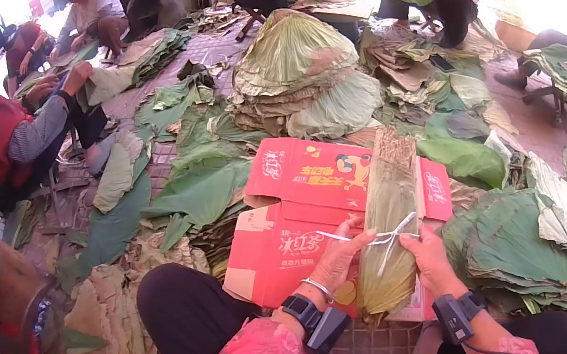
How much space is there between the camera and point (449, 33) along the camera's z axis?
111.5 cm

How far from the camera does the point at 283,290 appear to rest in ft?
1.61

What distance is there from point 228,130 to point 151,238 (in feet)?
1.62

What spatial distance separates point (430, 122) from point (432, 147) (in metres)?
0.18

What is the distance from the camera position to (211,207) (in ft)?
2.57

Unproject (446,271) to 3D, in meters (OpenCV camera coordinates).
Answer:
(0.234, 0.137, 0.348)

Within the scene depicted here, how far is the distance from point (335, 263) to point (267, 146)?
0.36 meters

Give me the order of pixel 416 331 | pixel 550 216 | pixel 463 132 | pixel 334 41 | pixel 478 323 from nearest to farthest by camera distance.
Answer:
pixel 478 323 → pixel 550 216 → pixel 416 331 → pixel 463 132 → pixel 334 41

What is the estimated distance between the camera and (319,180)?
61.0 cm

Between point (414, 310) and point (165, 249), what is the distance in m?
0.62

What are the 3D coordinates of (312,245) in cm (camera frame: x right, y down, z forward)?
(5.4, 13.1, 53.2)

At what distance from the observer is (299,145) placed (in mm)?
674

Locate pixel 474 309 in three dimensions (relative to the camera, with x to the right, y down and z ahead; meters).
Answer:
(0.253, 0.180, 0.290)

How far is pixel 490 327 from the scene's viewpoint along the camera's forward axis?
0.869ft

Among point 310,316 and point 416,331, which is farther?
point 416,331

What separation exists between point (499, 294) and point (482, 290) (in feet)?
0.12

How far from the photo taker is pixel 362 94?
3.495 ft

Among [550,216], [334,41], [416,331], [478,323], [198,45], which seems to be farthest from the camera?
[198,45]

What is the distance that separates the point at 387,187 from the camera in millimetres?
465

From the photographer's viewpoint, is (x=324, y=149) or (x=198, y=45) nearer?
(x=324, y=149)

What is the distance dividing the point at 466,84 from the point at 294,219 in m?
0.99

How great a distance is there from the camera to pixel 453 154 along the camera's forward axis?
0.74m

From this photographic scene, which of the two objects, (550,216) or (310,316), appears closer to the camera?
(310,316)
